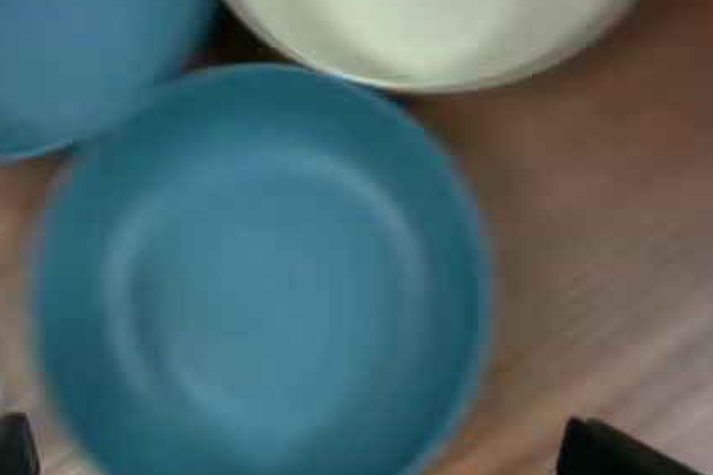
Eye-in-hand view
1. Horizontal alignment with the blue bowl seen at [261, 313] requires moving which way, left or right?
Left.
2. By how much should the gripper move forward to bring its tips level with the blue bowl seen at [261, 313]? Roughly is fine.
17 centimeters.
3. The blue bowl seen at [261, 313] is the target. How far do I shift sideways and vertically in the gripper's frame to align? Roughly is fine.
Left by 3 centimeters; down by 8 centimeters.
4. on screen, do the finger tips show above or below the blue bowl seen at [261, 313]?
Below.
